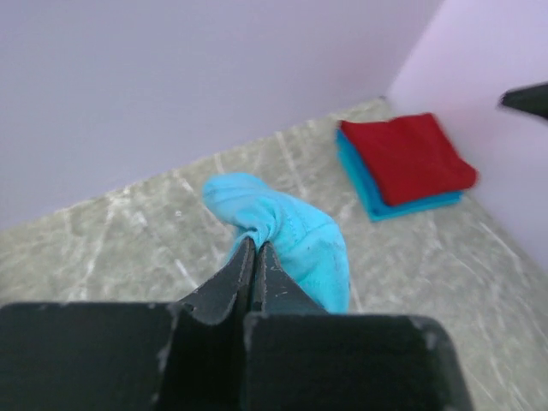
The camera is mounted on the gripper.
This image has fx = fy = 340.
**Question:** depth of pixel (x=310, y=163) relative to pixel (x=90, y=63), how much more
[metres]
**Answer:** 0.319 m

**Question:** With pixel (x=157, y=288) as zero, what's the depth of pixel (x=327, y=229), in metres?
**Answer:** -0.360 m

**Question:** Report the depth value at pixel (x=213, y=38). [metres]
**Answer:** 0.456 m

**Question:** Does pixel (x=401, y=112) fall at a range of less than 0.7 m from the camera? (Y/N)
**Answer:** N

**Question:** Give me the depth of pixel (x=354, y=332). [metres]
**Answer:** 0.032 m

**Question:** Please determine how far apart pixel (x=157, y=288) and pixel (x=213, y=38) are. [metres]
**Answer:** 0.373 m

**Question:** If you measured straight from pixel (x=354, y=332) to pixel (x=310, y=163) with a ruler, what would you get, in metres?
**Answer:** 0.687 m

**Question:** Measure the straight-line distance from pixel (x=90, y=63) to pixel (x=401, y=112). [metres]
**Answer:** 0.736 m

